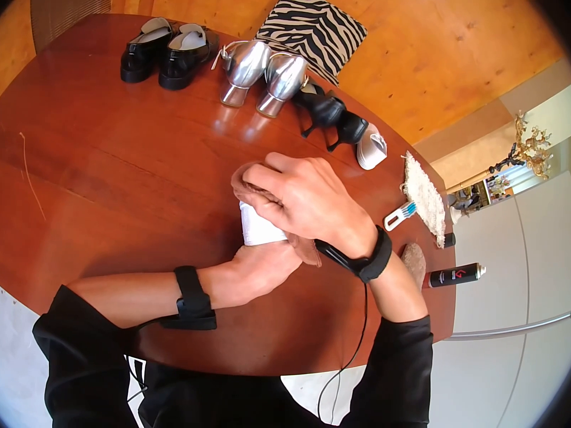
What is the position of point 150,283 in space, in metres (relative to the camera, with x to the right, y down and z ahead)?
(-0.132, 0.069, 0.178)

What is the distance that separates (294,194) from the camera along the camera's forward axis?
186 millimetres

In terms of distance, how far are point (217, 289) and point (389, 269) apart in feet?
0.61

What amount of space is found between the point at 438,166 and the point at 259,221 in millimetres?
1682

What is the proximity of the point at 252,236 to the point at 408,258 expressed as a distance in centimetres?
43.4

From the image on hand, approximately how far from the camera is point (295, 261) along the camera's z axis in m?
0.25

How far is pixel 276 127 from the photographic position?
43.2 centimetres

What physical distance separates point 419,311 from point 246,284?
0.23 m

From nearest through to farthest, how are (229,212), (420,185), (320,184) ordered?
(320,184) → (229,212) → (420,185)

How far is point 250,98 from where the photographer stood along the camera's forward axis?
0.41m

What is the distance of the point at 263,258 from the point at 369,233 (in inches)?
4.52

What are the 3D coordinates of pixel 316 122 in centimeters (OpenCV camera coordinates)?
(6.1, -17.4, 39.1)

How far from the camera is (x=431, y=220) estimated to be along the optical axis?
644mm

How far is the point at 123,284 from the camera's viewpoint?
0.17m

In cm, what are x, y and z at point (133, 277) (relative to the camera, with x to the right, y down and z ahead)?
(-15.2, 6.5, 17.6)

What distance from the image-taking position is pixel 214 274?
0.21 m

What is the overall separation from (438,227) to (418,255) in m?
0.28

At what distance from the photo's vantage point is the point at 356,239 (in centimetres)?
20.1

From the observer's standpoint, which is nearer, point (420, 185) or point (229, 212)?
point (229, 212)

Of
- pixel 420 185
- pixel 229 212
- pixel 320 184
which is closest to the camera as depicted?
pixel 320 184

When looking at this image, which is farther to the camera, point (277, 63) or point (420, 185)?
point (420, 185)

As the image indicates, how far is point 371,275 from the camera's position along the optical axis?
0.671 ft
